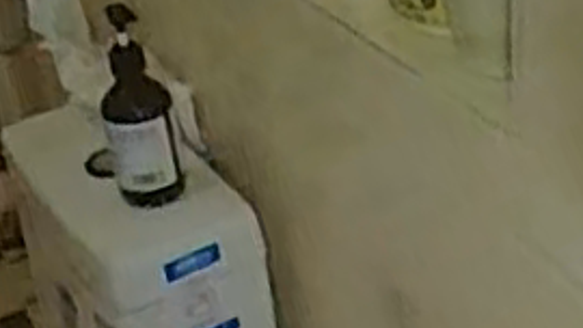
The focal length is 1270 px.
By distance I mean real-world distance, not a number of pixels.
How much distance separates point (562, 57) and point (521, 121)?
0.256 feet

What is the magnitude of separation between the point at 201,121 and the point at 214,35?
137mm

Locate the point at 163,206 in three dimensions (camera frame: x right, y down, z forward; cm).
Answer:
(-11.4, 3.7, 114.9)

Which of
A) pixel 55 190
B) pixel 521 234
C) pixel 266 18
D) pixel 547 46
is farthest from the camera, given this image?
pixel 55 190

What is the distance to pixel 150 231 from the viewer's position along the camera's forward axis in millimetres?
1124

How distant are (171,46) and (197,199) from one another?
0.469 ft

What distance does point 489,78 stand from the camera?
2.774 ft

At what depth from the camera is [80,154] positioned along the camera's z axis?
1201mm

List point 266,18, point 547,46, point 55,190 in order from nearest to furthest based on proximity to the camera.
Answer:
point 547,46 → point 266,18 → point 55,190

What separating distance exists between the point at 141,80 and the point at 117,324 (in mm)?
219

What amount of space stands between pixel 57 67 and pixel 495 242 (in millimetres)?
567

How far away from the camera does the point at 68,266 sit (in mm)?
1159

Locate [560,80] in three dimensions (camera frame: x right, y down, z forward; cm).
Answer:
(16.3, -5.0, 75.9)

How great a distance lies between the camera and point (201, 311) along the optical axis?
1.137 m

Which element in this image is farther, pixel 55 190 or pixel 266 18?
pixel 55 190

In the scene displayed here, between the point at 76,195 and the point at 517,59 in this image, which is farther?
the point at 76,195

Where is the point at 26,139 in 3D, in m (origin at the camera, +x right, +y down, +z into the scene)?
(-0.253, -0.024, 1.243)

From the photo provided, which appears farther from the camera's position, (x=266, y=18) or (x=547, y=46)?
(x=266, y=18)

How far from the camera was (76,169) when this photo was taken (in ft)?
3.971

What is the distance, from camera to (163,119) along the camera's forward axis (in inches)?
44.31

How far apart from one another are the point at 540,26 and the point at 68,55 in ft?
2.066

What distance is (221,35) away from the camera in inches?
45.11

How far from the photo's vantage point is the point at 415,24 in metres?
0.895
